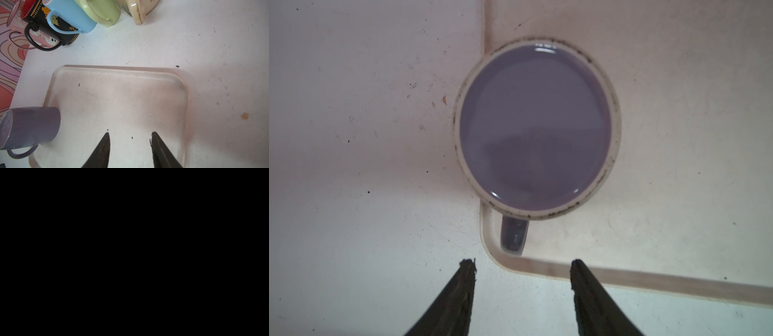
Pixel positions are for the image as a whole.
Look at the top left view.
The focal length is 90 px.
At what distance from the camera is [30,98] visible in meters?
0.37

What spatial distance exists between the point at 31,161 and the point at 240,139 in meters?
0.46

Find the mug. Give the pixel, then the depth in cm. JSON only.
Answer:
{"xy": [33, 126], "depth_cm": 20.9}

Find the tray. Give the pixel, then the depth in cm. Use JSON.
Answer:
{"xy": [116, 95], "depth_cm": 19.2}

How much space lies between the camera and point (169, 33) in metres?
0.17

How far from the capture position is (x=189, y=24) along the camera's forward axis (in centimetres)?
16.1

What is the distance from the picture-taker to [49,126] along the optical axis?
0.23m

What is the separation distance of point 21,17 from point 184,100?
42.8 centimetres

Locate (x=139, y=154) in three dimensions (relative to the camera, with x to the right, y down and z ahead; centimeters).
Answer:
(1.7, 10.5, 15.0)

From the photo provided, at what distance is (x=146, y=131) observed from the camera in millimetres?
152

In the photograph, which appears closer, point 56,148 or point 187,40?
point 187,40

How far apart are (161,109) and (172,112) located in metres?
0.02

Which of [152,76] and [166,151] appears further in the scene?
[152,76]

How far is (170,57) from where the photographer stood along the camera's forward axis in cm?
16.2

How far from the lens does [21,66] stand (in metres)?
0.54

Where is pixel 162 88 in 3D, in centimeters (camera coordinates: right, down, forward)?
(5.5, 0.7, 15.5)

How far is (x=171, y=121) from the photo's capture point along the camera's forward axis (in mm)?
139

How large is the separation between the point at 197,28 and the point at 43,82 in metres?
0.48
